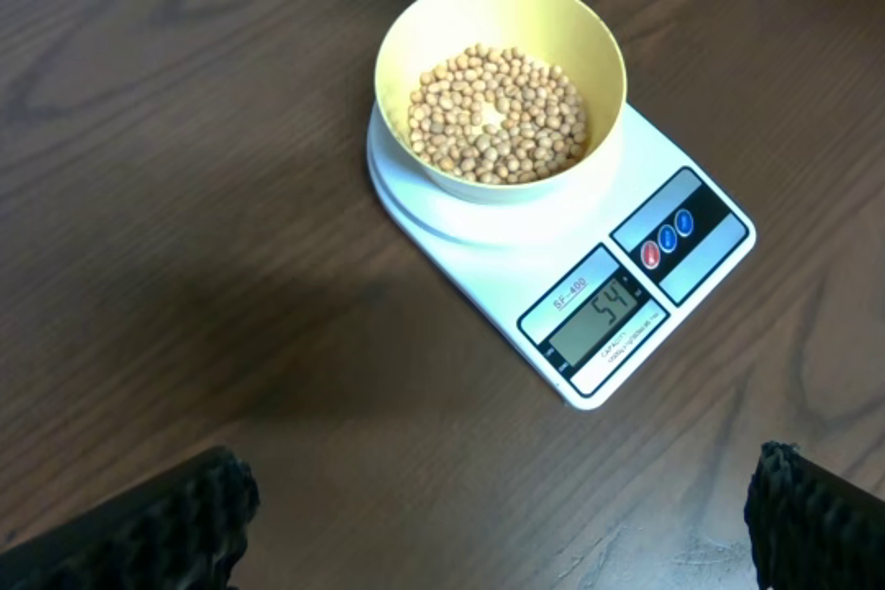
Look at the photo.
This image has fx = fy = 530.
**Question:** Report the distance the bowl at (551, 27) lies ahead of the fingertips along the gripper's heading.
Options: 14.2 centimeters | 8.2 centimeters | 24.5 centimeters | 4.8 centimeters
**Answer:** 24.5 centimeters

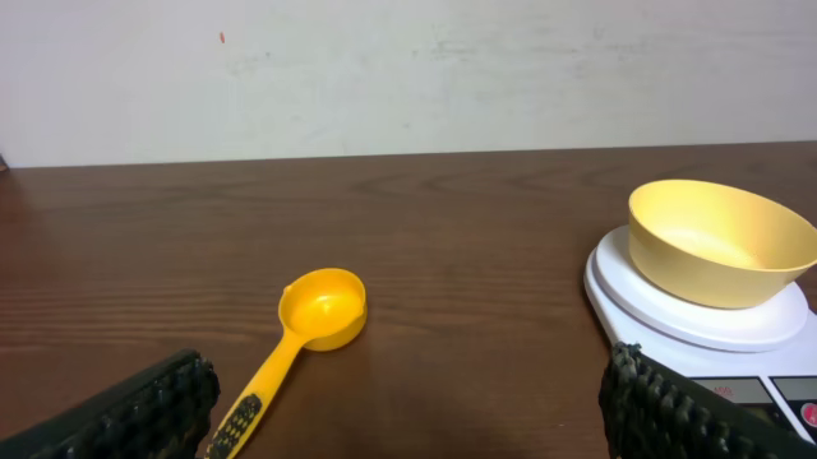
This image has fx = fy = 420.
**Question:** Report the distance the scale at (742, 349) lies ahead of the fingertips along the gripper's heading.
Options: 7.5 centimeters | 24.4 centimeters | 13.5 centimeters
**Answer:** 13.5 centimeters

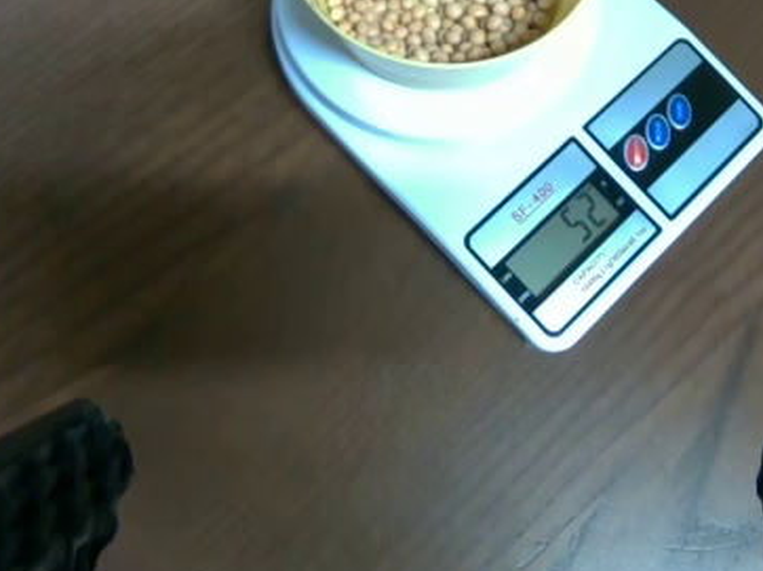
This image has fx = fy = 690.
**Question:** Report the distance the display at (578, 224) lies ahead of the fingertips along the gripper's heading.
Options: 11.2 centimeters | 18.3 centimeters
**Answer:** 18.3 centimeters

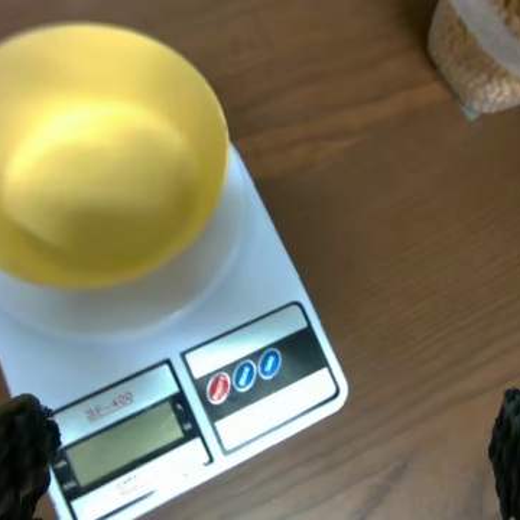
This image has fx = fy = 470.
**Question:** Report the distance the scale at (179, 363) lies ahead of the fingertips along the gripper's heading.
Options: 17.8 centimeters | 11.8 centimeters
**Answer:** 11.8 centimeters

